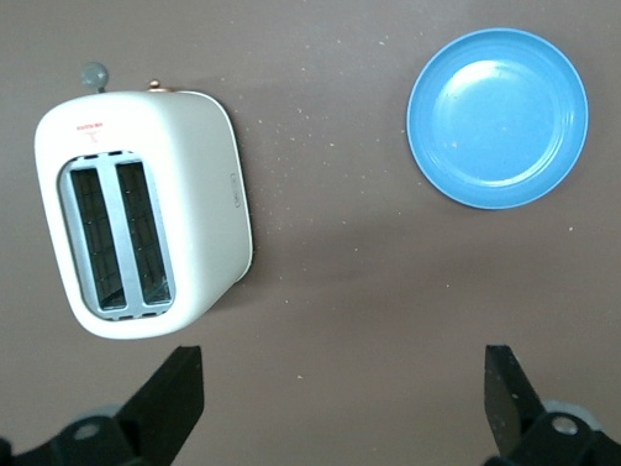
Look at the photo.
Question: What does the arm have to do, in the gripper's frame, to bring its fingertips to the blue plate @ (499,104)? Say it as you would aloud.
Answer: right by six inches, up by four inches, forward by fifteen inches

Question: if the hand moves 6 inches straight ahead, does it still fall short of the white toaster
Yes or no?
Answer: yes

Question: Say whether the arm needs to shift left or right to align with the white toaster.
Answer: left

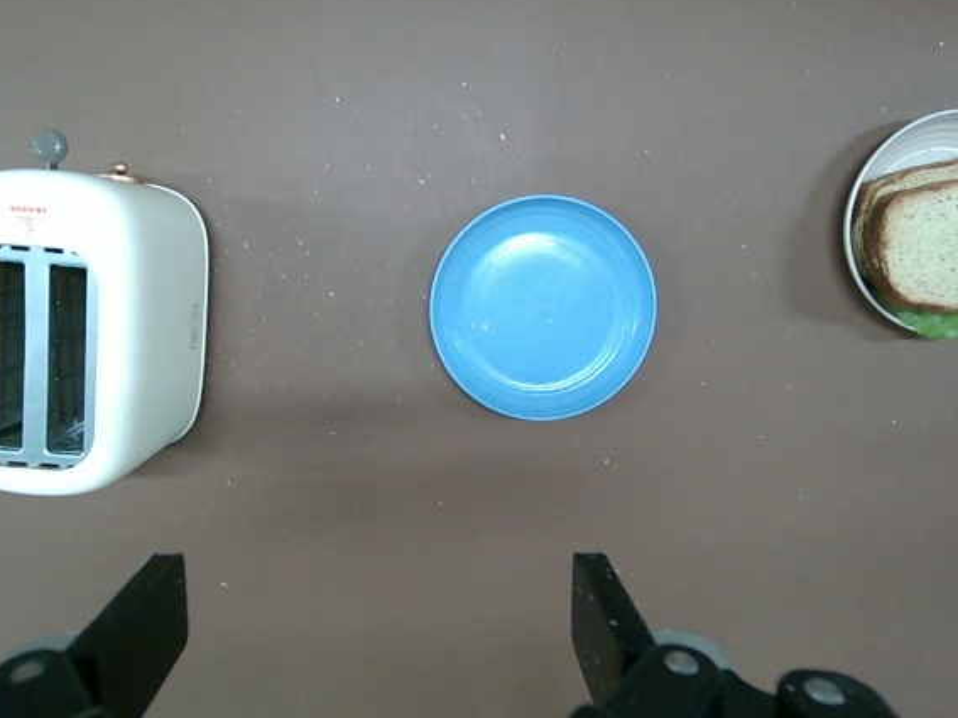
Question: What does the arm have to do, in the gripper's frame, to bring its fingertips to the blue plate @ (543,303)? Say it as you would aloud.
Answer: right by five inches, up by two inches, forward by seventeen inches

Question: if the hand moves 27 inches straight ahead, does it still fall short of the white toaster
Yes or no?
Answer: no

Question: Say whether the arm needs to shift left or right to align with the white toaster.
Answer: left

